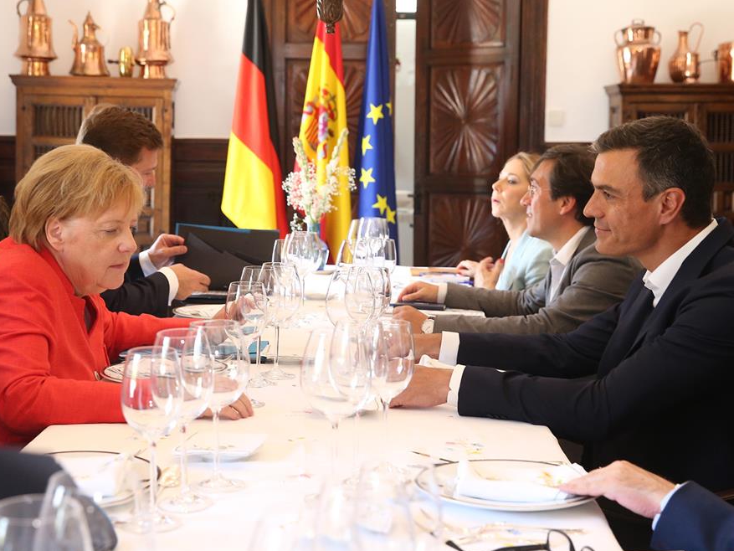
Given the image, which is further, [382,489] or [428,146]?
[428,146]

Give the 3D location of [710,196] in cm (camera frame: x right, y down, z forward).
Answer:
(81, -19, 238)

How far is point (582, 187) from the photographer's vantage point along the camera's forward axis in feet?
11.0

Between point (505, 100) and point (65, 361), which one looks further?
point (505, 100)

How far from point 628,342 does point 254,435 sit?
111cm

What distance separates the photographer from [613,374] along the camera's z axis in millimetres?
2051

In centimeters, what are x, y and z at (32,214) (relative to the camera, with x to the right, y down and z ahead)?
(-67, -12, 200)

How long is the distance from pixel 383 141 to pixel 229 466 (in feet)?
16.5

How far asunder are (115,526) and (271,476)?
298 millimetres

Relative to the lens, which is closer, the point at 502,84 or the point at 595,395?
the point at 595,395

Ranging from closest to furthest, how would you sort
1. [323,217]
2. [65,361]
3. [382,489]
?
[382,489], [65,361], [323,217]

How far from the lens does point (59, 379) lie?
5.90ft

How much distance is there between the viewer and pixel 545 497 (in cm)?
138

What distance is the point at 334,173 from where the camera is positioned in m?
5.74

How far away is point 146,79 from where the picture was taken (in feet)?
20.6

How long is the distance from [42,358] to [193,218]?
198 inches

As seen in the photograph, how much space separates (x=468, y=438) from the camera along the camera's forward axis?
1.76 m

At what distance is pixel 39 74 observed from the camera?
630cm

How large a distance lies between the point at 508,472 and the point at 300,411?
0.51 meters

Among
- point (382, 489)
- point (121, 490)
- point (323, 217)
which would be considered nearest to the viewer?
point (382, 489)

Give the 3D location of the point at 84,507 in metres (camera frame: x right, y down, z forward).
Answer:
(-0.24, 0.19, 0.85)

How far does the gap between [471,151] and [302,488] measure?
5619 millimetres

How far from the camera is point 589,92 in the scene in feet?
22.1
